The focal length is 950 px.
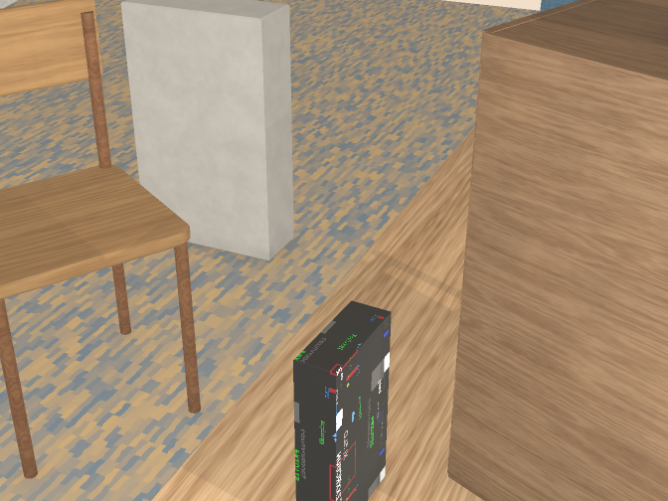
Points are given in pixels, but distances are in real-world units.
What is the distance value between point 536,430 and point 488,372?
0.058 meters

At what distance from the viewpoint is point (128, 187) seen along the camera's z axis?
6.894ft

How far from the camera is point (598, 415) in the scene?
2.290 ft

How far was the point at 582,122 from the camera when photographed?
2.049ft

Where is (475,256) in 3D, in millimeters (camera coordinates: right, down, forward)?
(109, 5, 736)

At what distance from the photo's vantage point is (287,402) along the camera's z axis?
944 millimetres

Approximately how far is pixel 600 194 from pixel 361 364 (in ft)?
0.732

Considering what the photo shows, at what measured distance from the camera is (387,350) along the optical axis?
780 mm

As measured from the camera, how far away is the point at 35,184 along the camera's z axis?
211.4 centimetres

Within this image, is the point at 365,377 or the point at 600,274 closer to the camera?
the point at 600,274

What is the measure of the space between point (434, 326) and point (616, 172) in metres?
0.471

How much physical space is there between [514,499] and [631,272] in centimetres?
25.5

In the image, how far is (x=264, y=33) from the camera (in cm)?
243.3

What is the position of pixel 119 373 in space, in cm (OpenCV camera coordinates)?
(-51.2, 29.3, 226.9)

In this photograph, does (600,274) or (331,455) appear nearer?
(600,274)

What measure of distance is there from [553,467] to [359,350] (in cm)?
18.1

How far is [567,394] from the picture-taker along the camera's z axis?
0.714m

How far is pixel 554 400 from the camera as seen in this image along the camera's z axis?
0.726 metres

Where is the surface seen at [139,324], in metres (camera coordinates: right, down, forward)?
(-0.502, 0.191, 2.453)

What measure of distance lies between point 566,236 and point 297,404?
23.5 centimetres
